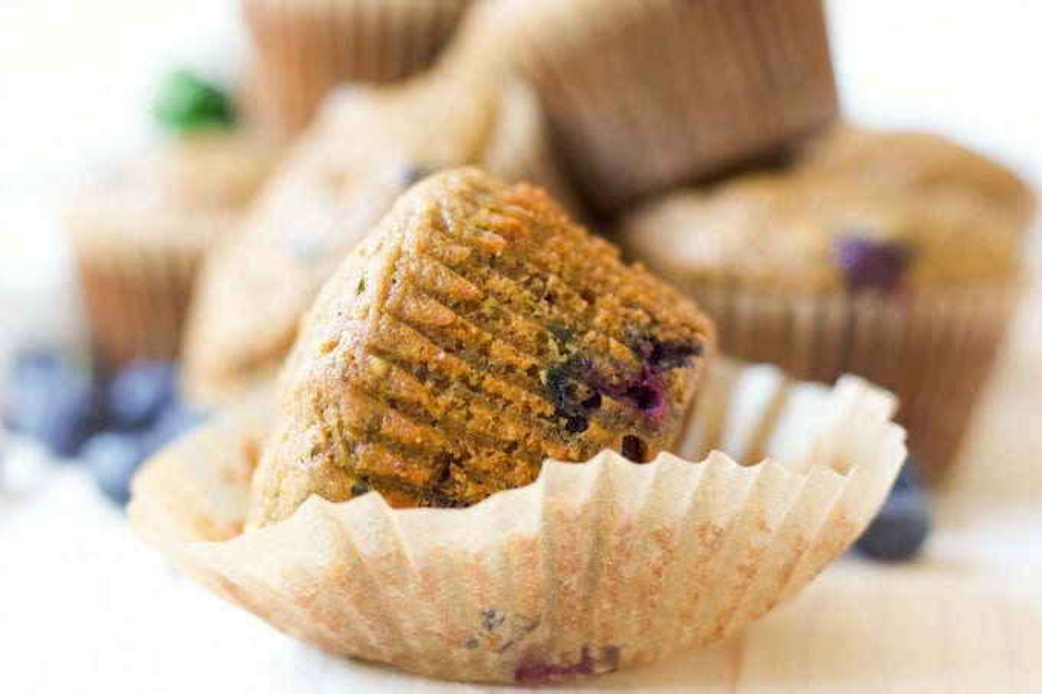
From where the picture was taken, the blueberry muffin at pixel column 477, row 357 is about 19.8 cm away.
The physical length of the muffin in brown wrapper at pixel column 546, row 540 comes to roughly 8.3 cm.
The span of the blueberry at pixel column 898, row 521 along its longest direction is 1.4 cm.
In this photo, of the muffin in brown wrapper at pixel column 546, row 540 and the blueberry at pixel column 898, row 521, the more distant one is the blueberry.
